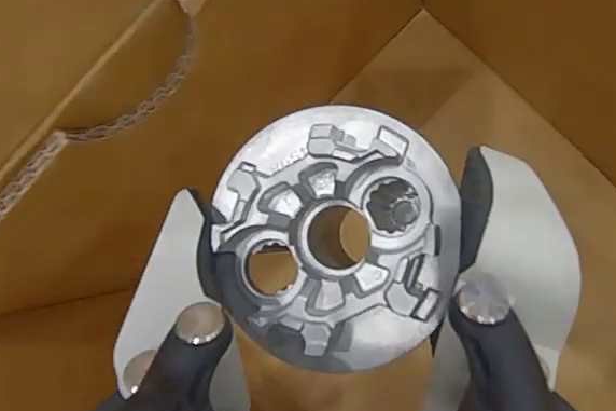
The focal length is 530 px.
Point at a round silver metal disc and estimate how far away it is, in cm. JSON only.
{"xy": [350, 304], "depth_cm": 10.8}
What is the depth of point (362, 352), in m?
0.107
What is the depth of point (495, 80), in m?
0.280
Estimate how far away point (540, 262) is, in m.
0.092
